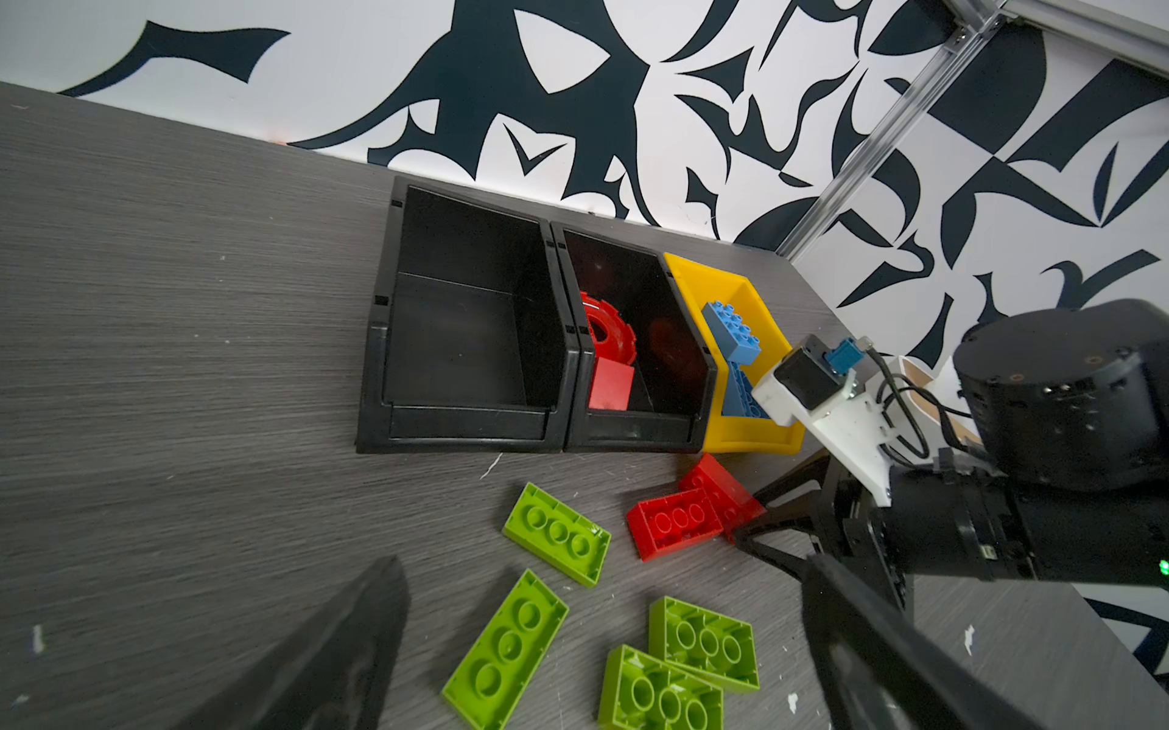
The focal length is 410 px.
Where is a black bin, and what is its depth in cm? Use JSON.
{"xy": [472, 343], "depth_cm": 33.5}
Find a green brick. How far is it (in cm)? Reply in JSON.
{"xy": [484, 688], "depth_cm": 19.5}
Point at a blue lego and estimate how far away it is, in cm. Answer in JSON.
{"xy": [737, 340], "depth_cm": 37.8}
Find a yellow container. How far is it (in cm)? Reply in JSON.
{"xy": [704, 285], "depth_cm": 43.8}
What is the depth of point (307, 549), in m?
0.21
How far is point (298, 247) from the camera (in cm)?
32.2
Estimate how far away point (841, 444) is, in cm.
23.9
